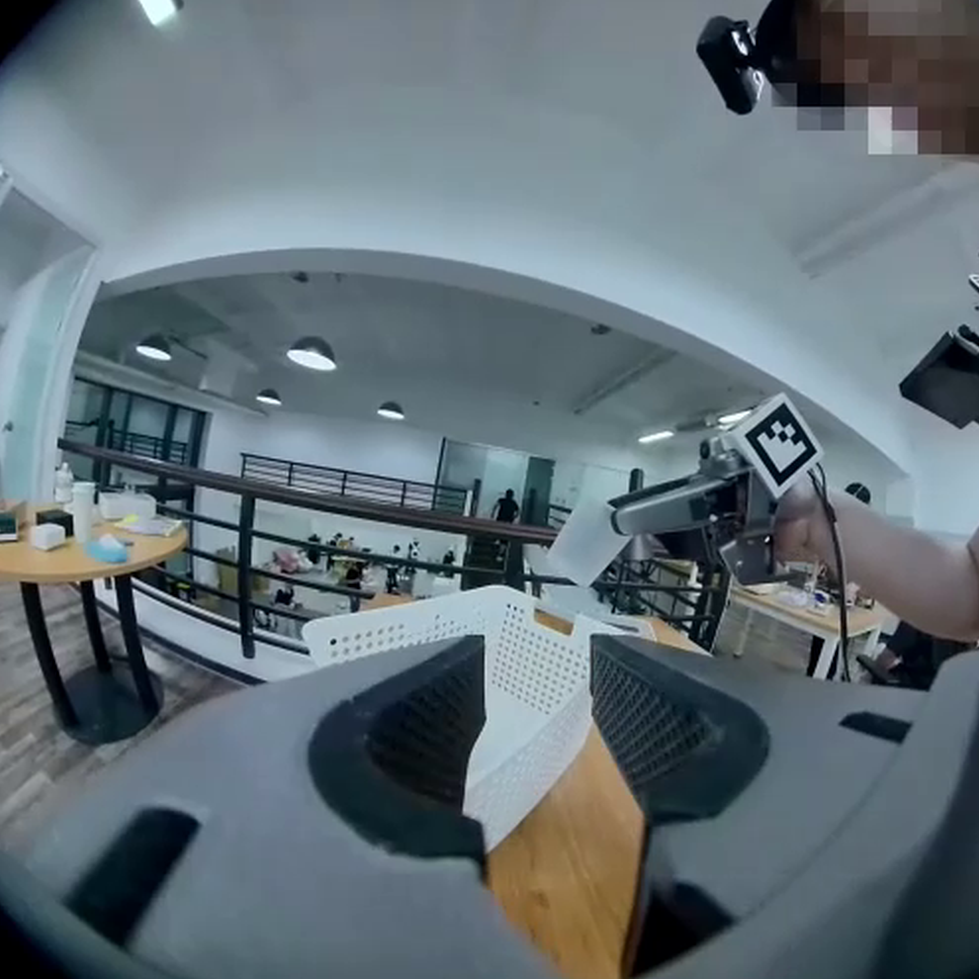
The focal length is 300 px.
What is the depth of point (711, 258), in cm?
148.0
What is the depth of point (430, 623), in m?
0.397
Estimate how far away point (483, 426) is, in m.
5.959
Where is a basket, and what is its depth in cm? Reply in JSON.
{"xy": [529, 681], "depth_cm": 46.0}
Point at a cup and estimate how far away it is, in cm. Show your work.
Pixel: (582, 542)
Opposite edges: (563, 526), (609, 563)
Size in the image = sqrt((609 - 563)^2 + (563 - 526)^2) = 59 px
Real size: about 5.5 cm
Depth = focal length * real size / size in the image = 300 * 5.5 / 59 = 28.0 cm
